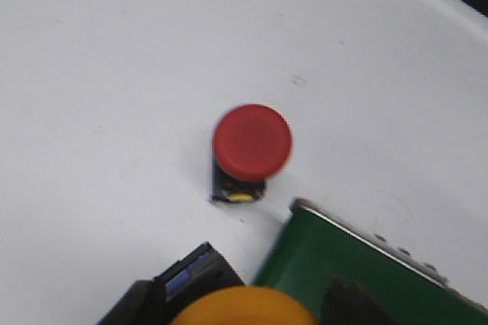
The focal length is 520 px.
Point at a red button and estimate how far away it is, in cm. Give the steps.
Location: (251, 136)
Edge pixels: (217, 125), (286, 160)
Apparent span = √((286 − 217)² + (160 − 125)²) = 77 px
True span ≈ 3.6 cm
Distance = focal length × true span ÷ apparent span = 520 × 3.6 ÷ 77 = 24.3 cm
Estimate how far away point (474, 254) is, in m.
0.33
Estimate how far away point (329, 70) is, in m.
0.34
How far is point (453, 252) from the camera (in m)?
0.32
